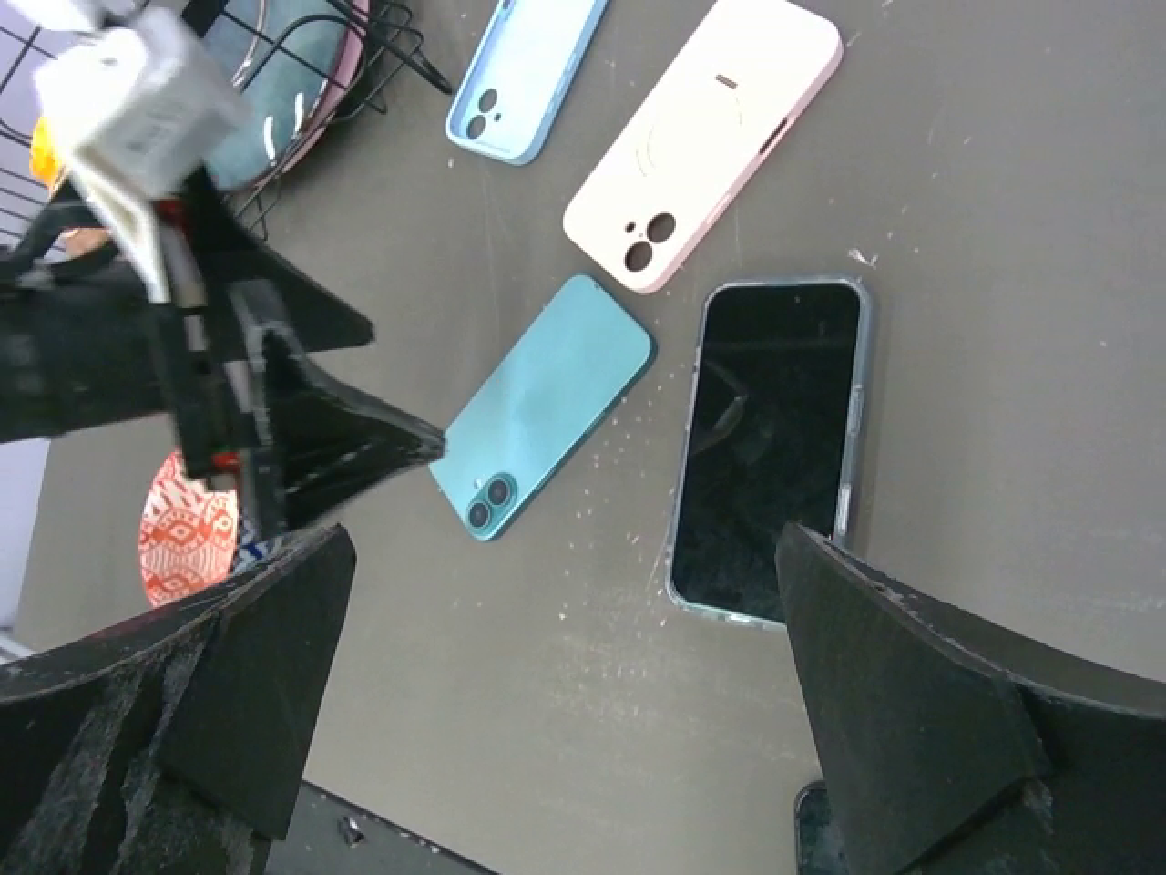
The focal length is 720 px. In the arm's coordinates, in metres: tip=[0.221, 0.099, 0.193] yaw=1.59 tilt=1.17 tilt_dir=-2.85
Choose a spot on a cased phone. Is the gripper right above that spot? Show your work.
Cased phone: pixel (532, 46)
Going straight down, the gripper lands at: (806, 571)
Offset right in the image ≈ -0.139 m
Offset up in the image ≈ 0.314 m
Image right, in the arm's axes = (cos(yaw), sin(yaw)) = (cos(1.59), sin(1.59)) = (-0.019, 1.000)
Image up, in the arm's axes = (-sin(yaw), cos(yaw)) = (-1.000, -0.019)
Move = offset right * image right + offset up * image up = -0.139 * (-0.019, 1.000) + 0.314 * (-1.000, -0.019) = (-0.311, -0.145) m
Target = tip + move = (0.221, 0.099) + (-0.311, -0.145) = (-0.090, -0.046) m
Length of the move = sqrt((-0.311)^2 + (-0.145)^2) = 0.343 m
Lined up (within 0.02 m)? 0.343 >= 0.02, so no
